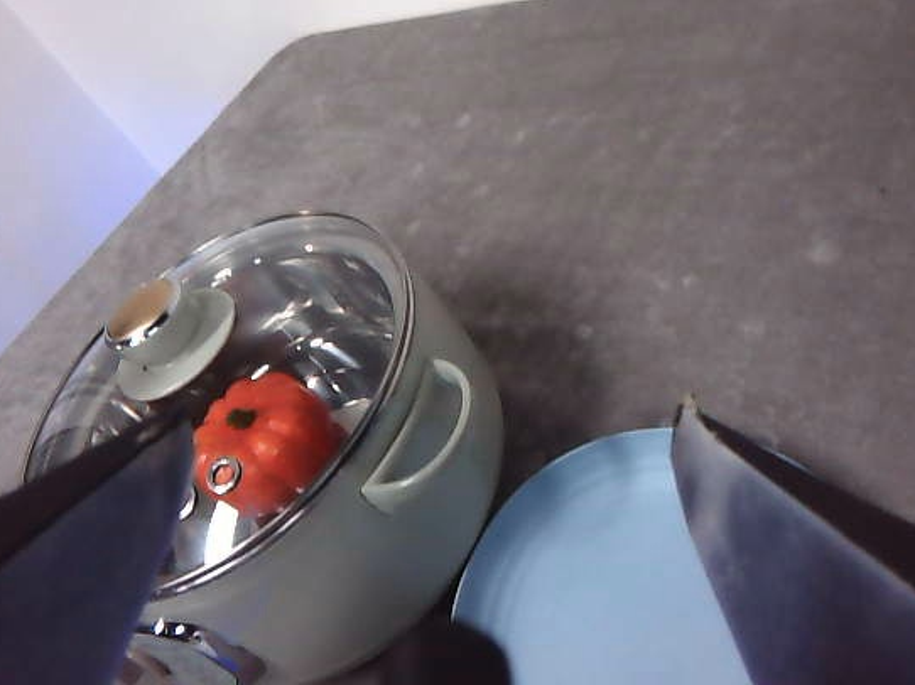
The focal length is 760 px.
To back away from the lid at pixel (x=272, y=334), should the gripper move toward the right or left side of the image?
Right
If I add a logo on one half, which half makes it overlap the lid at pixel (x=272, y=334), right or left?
Left
